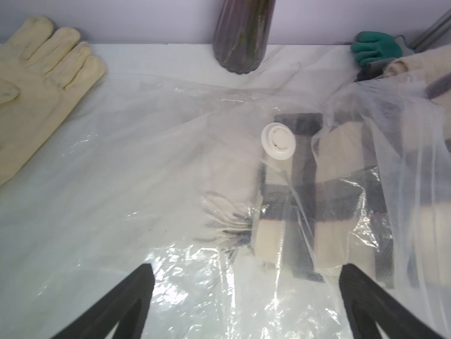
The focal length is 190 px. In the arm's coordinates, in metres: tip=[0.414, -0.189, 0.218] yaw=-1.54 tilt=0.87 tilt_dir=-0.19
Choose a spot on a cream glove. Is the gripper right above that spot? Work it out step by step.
Cream glove: pixel (33, 88)
Where the gripper would land: (217, 255)
Error right in the picture ≈ -0.274 m
Error up in the picture ≈ 0.205 m
Picture right, in the arm's axes = (cos(yaw), sin(yaw)) = (cos(-1.54), sin(-1.54)) = (0.031, -1.000)
Picture up, in the arm's axes = (-sin(yaw), cos(yaw)) = (1.000, 0.031)
Move = error right × picture right + error up × picture up = -0.274 × (0.031, -1.000) + 0.205 × (1.000, 0.031) = (0.197, 0.280) m
Goal = tip + move = (0.414, -0.189) + (0.197, 0.280) = (0.611, 0.091) m
Distance to move = √(0.197² + 0.280²) = 0.342 m
Lined up (within 0.02 m)? 0.342 ≥ 0.02, so no
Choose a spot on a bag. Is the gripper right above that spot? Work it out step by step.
Bag: pixel (129, 176)
Where the gripper would land: (217, 255)
Error right in the picture ≈ -0.132 m
Error up in the picture ≈ 0.098 m
Picture right, in the arm's axes = (cos(yaw), sin(yaw)) = (cos(-1.54), sin(-1.54)) = (0.031, -1.000)
Picture up, in the arm's axes = (-sin(yaw), cos(yaw)) = (1.000, 0.031)
Move = error right × picture right + error up × picture up = -0.132 × (0.031, -1.000) + 0.098 × (1.000, 0.031) = (0.094, 0.135) m
Goal = tip + move = (0.414, -0.189) + (0.094, 0.135) = (0.508, -0.054) m
Distance to move = √(0.094² + 0.135²) = 0.165 m
Lined up (within 0.02 m)? 0.165 ≥ 0.02, so no
